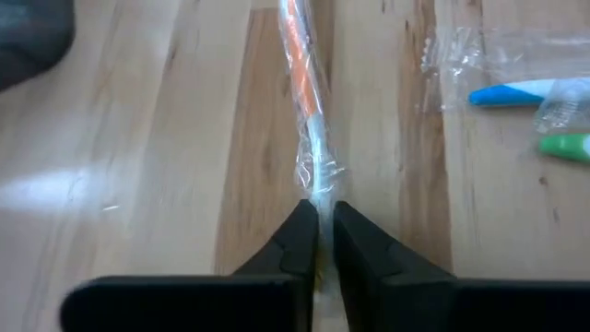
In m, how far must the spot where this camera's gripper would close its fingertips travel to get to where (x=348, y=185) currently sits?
0.015

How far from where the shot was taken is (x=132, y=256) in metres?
0.121

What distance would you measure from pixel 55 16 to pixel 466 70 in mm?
216

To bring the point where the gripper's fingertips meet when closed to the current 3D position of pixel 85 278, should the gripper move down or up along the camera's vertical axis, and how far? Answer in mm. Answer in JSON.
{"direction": "down", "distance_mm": 27}

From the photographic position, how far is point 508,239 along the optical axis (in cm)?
9.5

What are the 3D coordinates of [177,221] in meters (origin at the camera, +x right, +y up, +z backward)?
(-0.049, -0.021, -0.121)

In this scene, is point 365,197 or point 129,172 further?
point 129,172

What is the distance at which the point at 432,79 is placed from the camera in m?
0.114

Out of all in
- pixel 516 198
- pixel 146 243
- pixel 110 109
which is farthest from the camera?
pixel 110 109

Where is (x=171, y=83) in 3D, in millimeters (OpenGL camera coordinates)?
(-60, 41, -141)

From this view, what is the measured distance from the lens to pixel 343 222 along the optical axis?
0.087 metres

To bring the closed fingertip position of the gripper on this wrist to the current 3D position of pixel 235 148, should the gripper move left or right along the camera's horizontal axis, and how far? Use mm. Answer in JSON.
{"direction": "left", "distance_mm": 36}

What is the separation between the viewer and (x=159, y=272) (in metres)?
0.117

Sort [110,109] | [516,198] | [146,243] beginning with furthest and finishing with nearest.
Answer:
[110,109] → [146,243] → [516,198]

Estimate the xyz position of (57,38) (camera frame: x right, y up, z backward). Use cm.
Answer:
(-13.5, 7.4, -16.7)

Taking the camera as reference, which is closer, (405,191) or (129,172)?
(405,191)

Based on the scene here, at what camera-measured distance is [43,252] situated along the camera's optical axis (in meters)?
0.131

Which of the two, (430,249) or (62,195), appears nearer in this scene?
(430,249)

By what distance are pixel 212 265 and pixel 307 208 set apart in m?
0.045

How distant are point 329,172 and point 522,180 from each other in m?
0.064

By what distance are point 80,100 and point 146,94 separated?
39 millimetres

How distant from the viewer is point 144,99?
0.142 meters

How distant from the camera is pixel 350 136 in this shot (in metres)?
0.115

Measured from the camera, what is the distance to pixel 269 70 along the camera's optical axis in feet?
0.429

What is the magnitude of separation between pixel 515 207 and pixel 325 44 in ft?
0.309

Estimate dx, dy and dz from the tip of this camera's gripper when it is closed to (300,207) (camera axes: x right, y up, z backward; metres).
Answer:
(-0.009, 0.006, 0.008)
